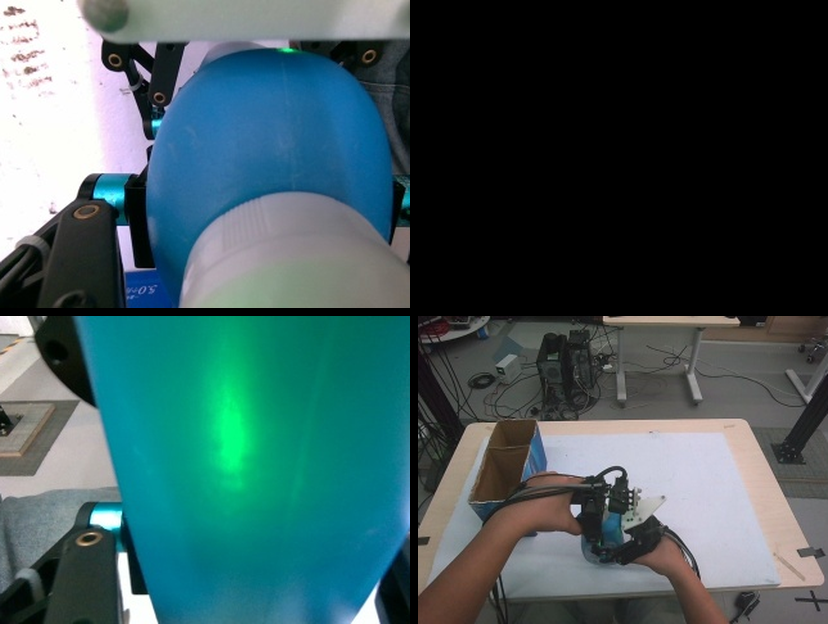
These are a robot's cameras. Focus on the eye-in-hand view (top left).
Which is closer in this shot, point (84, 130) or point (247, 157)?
point (247, 157)

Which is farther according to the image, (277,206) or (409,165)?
(409,165)

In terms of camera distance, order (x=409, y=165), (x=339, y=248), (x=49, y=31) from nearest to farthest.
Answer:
(x=339, y=248) < (x=49, y=31) < (x=409, y=165)

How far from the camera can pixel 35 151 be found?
0.269 metres

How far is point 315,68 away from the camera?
0.256ft

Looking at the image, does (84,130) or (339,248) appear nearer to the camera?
(339,248)

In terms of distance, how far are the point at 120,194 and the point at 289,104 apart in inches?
2.65

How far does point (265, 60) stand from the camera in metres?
0.080

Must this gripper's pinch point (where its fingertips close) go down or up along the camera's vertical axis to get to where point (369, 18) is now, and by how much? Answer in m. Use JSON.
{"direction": "up", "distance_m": 0.038}

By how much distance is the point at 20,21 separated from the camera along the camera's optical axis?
0.773 ft

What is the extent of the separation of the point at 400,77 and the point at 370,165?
1.087 ft

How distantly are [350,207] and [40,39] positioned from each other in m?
0.265

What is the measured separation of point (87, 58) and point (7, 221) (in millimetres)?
186

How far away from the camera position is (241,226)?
62 mm

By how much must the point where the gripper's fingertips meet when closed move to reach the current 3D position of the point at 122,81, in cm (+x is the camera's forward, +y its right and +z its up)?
(13.4, -9.0, 7.0)

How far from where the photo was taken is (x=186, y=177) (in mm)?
77

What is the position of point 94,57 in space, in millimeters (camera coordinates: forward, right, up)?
(241, -93, 82)

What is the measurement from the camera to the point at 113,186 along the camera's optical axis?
0.106 m

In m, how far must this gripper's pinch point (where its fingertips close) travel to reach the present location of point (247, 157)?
0.041

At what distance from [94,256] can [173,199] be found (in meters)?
0.024

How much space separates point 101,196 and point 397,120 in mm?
370

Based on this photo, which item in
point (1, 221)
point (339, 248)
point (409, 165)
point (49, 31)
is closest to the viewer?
point (339, 248)

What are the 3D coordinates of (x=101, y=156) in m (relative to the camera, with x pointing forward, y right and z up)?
(0.268, -0.096, -0.002)

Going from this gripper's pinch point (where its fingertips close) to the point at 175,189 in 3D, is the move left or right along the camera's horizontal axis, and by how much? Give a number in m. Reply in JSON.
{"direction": "left", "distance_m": 0.027}

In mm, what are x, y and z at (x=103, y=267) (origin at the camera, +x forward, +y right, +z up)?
(68, -24, -27)

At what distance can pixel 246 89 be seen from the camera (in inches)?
3.01

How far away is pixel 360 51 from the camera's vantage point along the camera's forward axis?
111 millimetres
